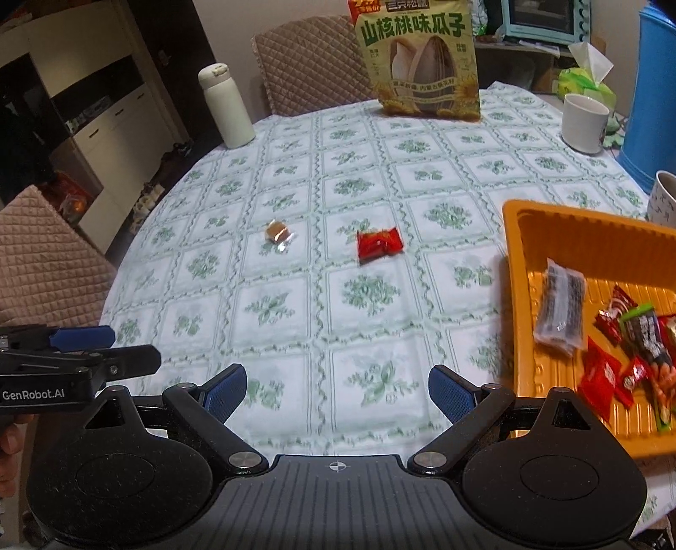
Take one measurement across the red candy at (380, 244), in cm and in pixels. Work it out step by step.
Actual span: about 4.6 cm
Endpoints: (357, 247), (402, 242)
Apparent span = sqrt((402 - 357)^2 + (247 - 242)^2) = 45 px
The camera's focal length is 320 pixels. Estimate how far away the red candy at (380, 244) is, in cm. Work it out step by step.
Depth = focal length * actual span / apparent span = 320 * 4.6 / 45 = 32.7 cm
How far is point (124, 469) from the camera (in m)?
0.045
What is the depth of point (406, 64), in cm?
41.7
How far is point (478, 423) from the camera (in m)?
0.069
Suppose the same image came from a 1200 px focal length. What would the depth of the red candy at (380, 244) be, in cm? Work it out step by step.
Depth = focal length * actual span / apparent span = 1200 * 4.6 / 45 = 122.7 cm
